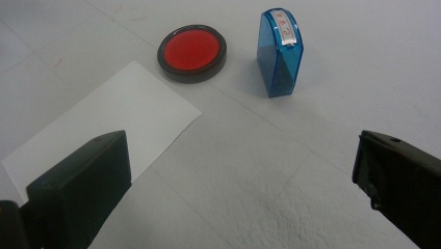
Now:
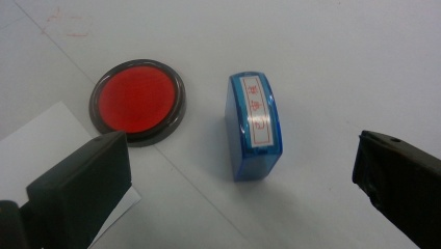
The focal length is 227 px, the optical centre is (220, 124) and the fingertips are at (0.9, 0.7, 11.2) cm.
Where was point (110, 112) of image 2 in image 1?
[174, 60]
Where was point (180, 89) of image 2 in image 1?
[222, 40]
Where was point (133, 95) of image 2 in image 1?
[188, 48]
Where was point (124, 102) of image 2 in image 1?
[182, 52]
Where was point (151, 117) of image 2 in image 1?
[204, 59]
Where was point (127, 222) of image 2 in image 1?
[194, 128]
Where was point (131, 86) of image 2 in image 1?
[186, 43]
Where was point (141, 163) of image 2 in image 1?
[200, 92]
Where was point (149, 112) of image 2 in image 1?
[202, 57]
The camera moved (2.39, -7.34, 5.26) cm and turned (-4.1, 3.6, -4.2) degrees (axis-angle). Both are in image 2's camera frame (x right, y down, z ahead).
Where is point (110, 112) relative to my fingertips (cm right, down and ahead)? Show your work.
Same point in image 1: (174, 60)
Lens distortion: small
Without the rotation = (174, 60) rotated by (4.1, -3.6, 4.2) degrees = (163, 37)
Parallax in y = 37 - 112 = -75 px
Pixels from centre = 37 - 124 = -87 px
Depth = (focal length × move down - pixels from centre × move ahead) / parallax = (227 × (-7.34) - (-87) × 5.26) / (-75) = (-1666.18 - (-457.62)) / (-75) = -1208.56 / (-75) = 16.1 cm
Right of the camera = (x - centre x) × depth / focal length = (110 - 220) × 16.1 / 227 = -7.8 cm
Down from the camera = (y - centre y) × depth / focal length = (112 - 124) × 16.1 / 227 = -0.9 cm
Offset = (right, down, depth) - fingertips = (-7.8, -0.9, 16.1) - (0.9, 0.7, 11.2) = (-8.7, -1.6, 4.9) cm
If I closed now, would that point be between the fingertips? no
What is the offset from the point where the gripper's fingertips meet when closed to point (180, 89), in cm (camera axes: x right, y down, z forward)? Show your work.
Same point in image 1: (222, 40)
Lens distortion: small
Without the rotation = (222, 40) rotated by (4.1, -3.6, 4.2) degrees = (215, 21)
Parallax in y = 21 - 89 = -68 px
Pixels from centre = 21 - 124 = -103 px
Depth = (focal length × move down - pixels from centre × move ahead) / parallax = (227 × (-7.34) - (-103) × 5.26) / (-68) = (-1666.18 - (-541.78)) / (-68) = -1124.4 / (-68) = 16.5 cm
Right of the camera = (x - centre x) × depth / focal length = (180 - 220) × 16.5 / 227 = -2.9 cm
Down from the camera = (y - centre y) × depth / focal length = (89 - 124) × 16.5 / 227 = -2.5 cm
Offset = (right, down, depth) - fingertips = (-2.9, -2.5, 16.5) - (0.9, 0.7, 11.2) = (-3.8, -3.2, 5.3) cm
If I closed now, would that point be between the fingertips? no
